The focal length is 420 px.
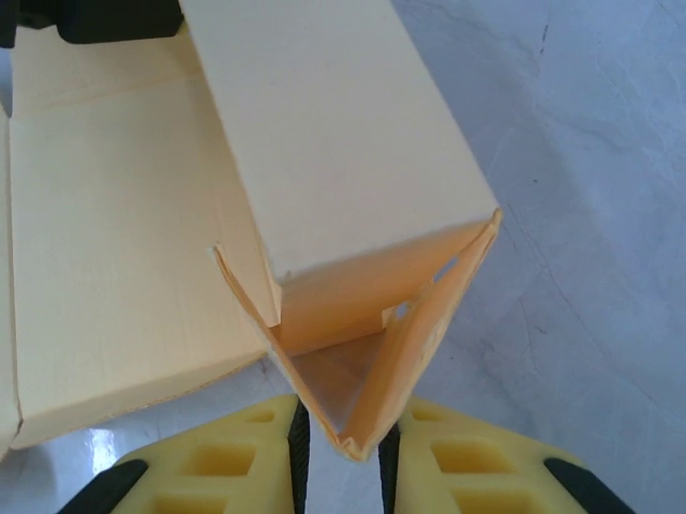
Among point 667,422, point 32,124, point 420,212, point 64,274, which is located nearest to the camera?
point 420,212

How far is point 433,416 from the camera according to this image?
7.7cm

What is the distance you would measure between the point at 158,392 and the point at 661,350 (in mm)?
187

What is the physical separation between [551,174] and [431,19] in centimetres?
9.7

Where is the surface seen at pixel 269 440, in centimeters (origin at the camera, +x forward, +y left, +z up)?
(6.9, 1.1, -3.0)

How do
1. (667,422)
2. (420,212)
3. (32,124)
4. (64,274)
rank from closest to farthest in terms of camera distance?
1. (420,212)
2. (667,422)
3. (64,274)
4. (32,124)

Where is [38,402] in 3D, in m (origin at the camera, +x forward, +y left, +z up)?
(0.154, 0.111, -0.053)

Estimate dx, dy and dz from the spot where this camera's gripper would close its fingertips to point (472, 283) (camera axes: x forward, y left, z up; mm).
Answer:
(72, -51, 25)

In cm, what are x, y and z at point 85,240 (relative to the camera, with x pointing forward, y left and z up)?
(17.5, 10.6, 0.8)

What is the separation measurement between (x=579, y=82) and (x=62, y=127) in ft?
0.778

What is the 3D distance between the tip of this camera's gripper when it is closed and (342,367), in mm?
62

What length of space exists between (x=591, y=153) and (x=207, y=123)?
0.168m

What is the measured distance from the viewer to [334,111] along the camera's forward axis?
0.244 ft

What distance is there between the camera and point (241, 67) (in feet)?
0.253

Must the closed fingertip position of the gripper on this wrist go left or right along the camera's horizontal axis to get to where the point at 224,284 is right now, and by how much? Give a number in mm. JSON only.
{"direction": "left", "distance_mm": 47}

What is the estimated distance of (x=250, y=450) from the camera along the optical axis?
0.069 m

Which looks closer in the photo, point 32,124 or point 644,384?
point 644,384

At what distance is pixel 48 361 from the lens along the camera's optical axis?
0.159 m

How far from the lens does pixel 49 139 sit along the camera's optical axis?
0.190 meters

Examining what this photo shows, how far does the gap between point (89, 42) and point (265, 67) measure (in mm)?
102

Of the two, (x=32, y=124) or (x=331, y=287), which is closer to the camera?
(x=331, y=287)

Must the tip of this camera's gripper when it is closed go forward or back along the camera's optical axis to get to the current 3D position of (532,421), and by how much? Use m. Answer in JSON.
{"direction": "forward", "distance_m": 0.056}

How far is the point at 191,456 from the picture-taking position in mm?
68

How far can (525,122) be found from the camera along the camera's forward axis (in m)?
0.186

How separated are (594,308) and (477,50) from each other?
0.128m

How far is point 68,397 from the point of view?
0.154 meters

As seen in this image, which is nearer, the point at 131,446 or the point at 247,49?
the point at 247,49
